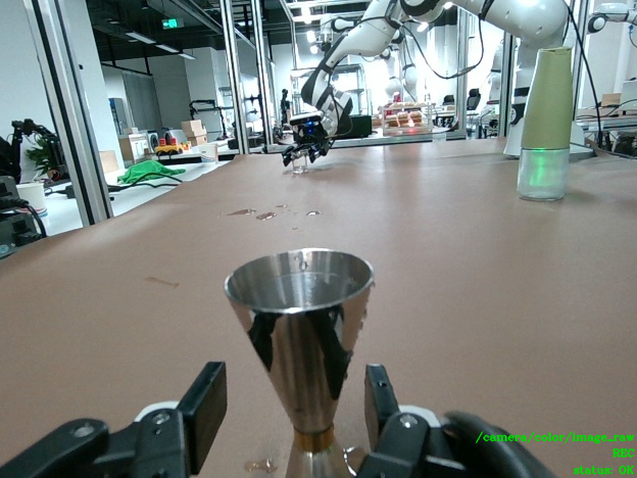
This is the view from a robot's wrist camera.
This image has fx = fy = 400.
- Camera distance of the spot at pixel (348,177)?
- 104 centimeters
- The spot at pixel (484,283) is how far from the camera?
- 38 centimeters
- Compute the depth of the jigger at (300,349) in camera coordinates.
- 11 centimeters
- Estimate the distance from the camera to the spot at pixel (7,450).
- 22 centimeters
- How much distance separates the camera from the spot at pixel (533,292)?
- 35 centimeters
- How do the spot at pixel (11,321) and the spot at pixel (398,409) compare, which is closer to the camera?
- the spot at pixel (398,409)
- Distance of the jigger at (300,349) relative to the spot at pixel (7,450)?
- 22 centimeters
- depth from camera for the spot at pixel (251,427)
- 22 centimeters
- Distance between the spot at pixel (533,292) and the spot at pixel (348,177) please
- 73 centimeters
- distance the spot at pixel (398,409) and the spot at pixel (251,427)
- 13 centimeters
